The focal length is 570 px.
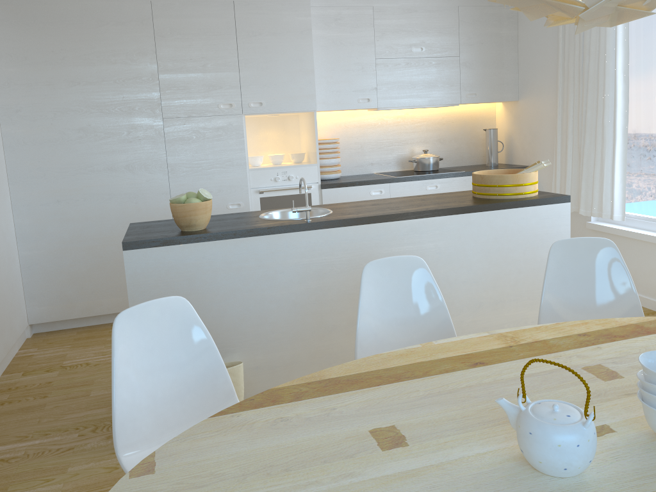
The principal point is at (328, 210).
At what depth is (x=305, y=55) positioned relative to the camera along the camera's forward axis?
14.8 ft

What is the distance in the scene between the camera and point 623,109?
4.04 m

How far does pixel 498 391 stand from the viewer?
143cm

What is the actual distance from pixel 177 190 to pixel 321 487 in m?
3.53

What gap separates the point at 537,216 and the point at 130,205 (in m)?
2.89

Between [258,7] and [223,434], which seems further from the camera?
[258,7]

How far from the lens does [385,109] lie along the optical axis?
17.2 ft

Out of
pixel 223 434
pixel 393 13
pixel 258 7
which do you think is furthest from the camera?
pixel 393 13

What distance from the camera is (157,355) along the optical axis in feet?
5.88

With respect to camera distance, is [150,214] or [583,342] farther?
[150,214]

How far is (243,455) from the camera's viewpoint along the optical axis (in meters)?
1.21

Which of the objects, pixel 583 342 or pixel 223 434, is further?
pixel 583 342

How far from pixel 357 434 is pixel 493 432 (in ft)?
0.98

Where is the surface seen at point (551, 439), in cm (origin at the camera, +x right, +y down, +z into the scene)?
(41, 43, 105)

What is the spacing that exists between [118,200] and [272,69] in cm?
155

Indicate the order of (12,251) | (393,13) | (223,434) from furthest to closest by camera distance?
1. (393,13)
2. (12,251)
3. (223,434)

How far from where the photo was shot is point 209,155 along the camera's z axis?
439 cm

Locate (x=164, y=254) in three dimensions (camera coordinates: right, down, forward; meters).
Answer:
(-0.76, 0.21, 2.63)

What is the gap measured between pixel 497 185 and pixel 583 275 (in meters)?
0.99

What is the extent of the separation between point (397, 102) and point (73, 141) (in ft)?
8.66

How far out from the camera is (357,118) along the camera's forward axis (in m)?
5.30

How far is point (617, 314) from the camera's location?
2.29m

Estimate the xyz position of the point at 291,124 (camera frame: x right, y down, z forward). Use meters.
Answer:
(-0.33, -0.77, 5.12)
